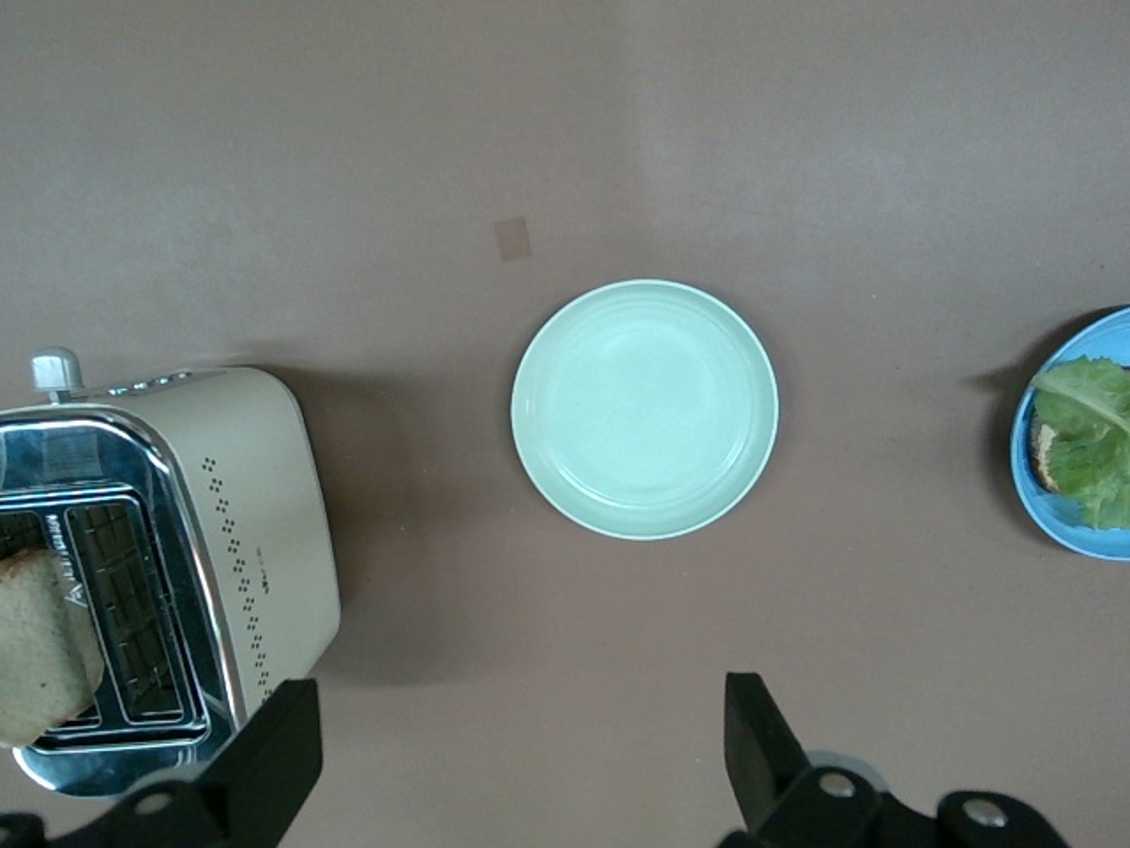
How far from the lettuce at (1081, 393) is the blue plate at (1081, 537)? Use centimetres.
approx. 12.8 cm
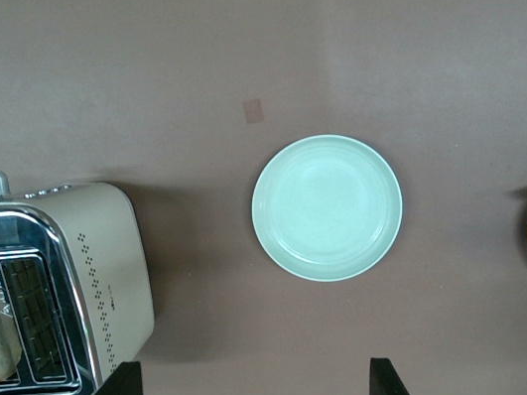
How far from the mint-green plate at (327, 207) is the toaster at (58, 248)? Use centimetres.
approx. 32.2 cm
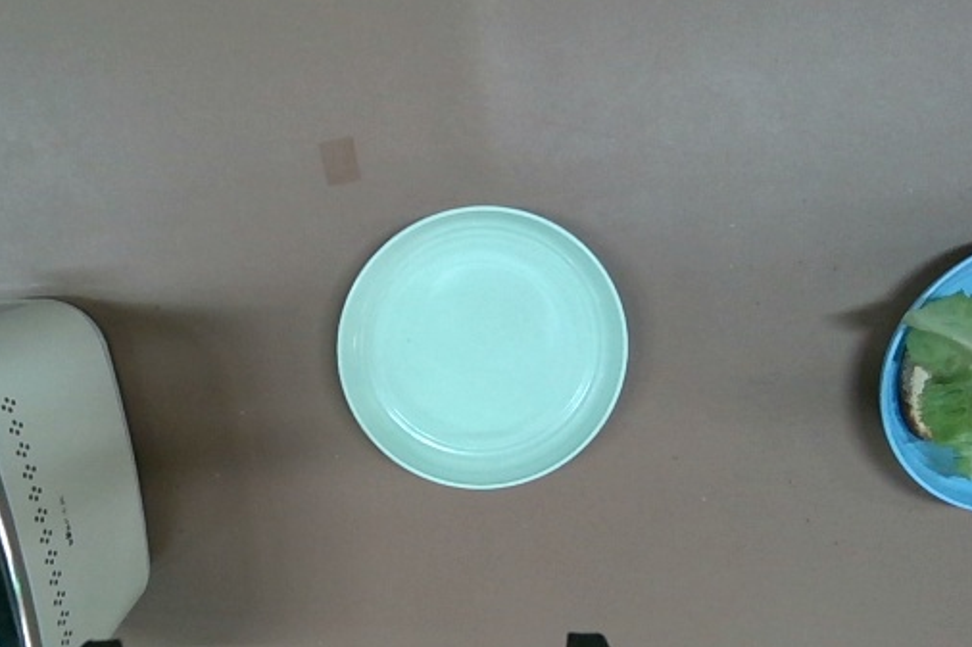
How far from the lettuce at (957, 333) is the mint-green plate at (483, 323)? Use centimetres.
approx. 30.2 cm
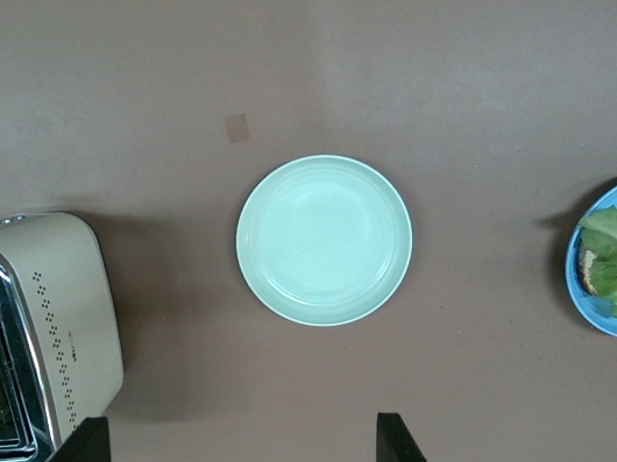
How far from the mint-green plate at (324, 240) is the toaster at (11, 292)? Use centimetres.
approx. 32.1 cm
